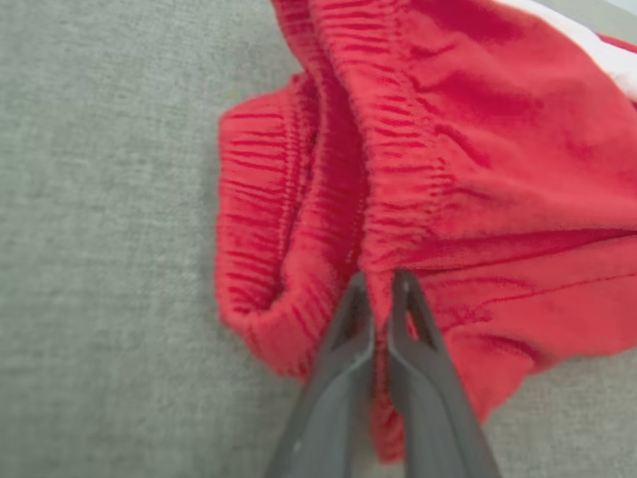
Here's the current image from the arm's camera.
camera-to-point at (389, 6) distance: 10.1 centimeters.
sensor-to-point at (236, 181) distance: 10.4 centimeters.
range to the point at (263, 129): 10.8 centimeters.
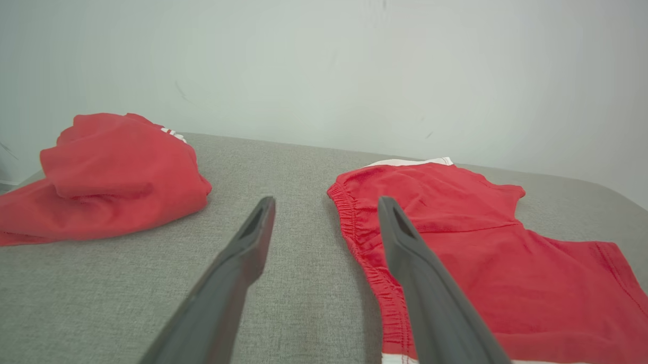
camera-to-point at (528, 234) distance: 28.4 centimeters.
sensor-to-point at (526, 217) distance: 32.8 centimeters.
range to the point at (292, 44): 49.0 centimeters.
